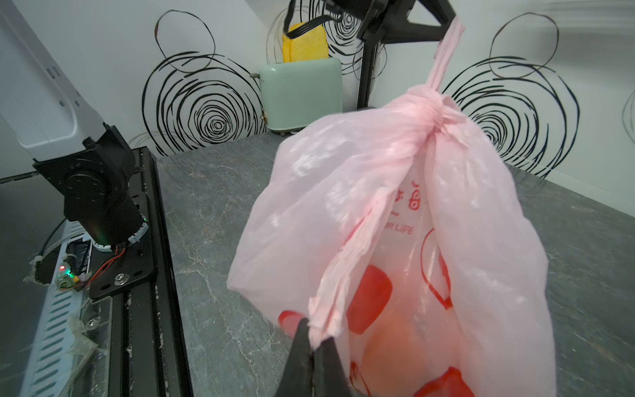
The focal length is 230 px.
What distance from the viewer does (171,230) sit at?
0.37m

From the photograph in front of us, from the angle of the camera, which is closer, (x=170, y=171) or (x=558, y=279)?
(x=558, y=279)

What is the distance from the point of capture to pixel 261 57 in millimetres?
623

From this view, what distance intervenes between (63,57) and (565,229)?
96.4cm

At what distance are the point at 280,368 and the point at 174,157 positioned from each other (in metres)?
0.51

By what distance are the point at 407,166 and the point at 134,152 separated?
0.66 metres

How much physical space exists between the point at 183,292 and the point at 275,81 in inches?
19.03

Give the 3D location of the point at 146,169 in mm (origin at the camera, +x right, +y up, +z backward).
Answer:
(-379, 60, -495)

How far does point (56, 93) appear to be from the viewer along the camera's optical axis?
8.72 inches

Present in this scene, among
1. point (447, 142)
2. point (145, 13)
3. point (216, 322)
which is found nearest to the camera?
point (447, 142)

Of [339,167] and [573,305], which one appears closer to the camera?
[339,167]

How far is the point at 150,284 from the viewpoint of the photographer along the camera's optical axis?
0.966 feet

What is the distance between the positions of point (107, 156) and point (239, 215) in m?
0.19

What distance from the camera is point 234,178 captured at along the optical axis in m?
0.48

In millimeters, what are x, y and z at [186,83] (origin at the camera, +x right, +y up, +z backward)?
(-325, 265, -556)

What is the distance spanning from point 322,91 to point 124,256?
1.765 ft

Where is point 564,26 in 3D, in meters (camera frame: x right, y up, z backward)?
(0.475, 0.308, -0.447)

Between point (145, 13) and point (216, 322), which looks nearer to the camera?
point (216, 322)

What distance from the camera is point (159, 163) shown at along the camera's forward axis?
1.707 feet

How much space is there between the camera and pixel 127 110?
521 mm

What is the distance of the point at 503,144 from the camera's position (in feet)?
1.90

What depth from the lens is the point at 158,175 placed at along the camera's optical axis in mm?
483

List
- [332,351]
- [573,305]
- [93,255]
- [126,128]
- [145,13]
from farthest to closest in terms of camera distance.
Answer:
1. [126,128]
2. [145,13]
3. [93,255]
4. [573,305]
5. [332,351]
